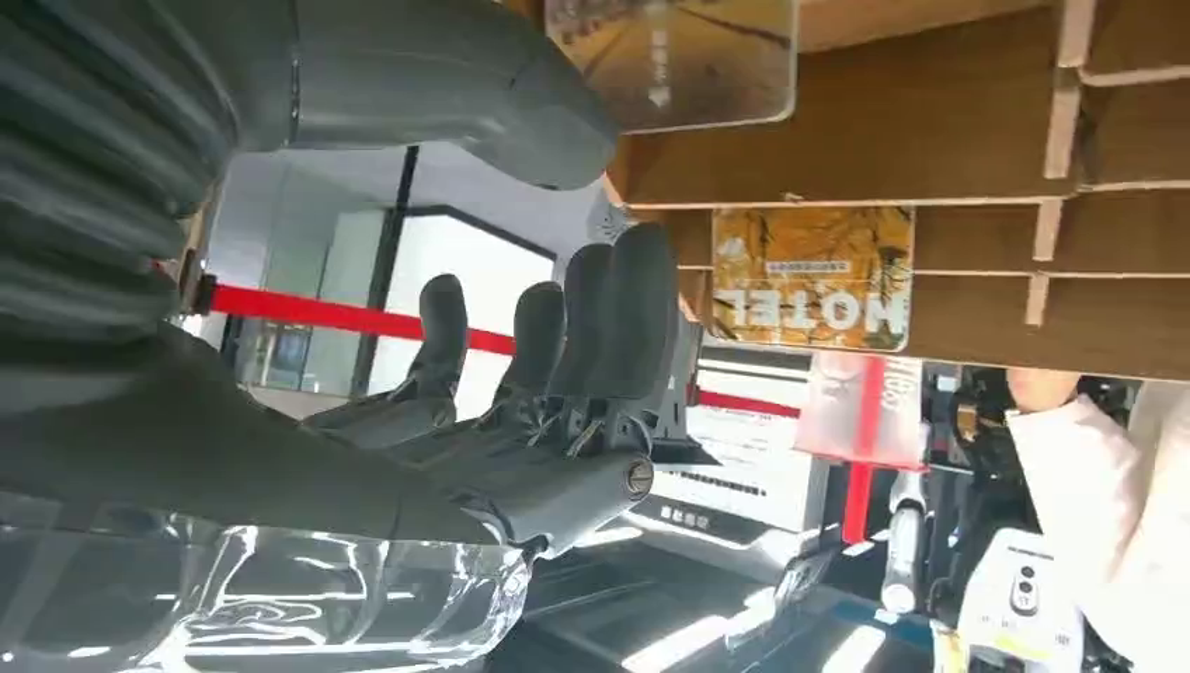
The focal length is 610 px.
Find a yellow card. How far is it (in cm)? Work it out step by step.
Location: (811, 278)
Endpoints: (711, 272), (913, 280)
Size in the image = sqrt((913 - 711)^2 + (280 - 272)^2) = 202 px
Physical size ≈ 5.4 cm
Distance = focal length * physical size / size in the image = 610 * 5.4 / 202 = 16.3 cm
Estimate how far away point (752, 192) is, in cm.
15.2
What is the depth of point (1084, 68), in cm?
10.1
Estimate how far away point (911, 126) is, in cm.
13.5
